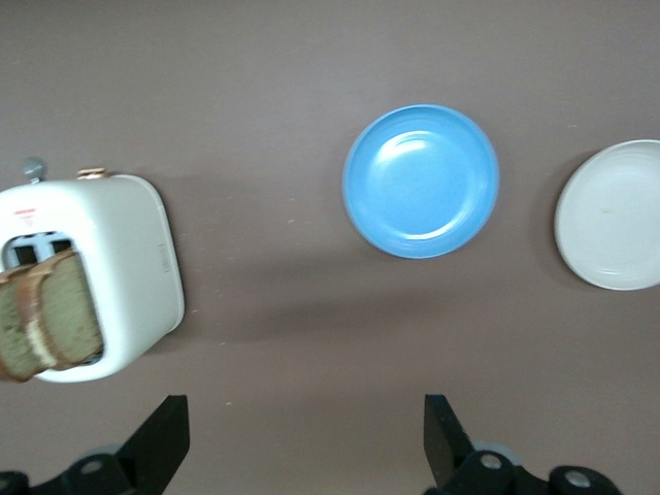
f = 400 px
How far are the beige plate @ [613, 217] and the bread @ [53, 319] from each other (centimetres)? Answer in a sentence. The Euclidean distance from the beige plate @ [613, 217] to the bread @ [53, 319] measures 67.3 cm.
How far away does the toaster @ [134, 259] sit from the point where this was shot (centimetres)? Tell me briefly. The depth of the toaster @ [134, 259] is 46.2 cm.
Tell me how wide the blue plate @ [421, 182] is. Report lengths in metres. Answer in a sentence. The span of the blue plate @ [421, 182] from edge to edge is 0.202 m.
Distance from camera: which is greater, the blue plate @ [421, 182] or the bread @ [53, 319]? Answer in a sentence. Checking the blue plate @ [421, 182] against the bread @ [53, 319], the farther from the camera turns out to be the blue plate.
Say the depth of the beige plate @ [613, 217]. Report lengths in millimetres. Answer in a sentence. Looking through the camera, the beige plate @ [613, 217] is about 537 mm away.
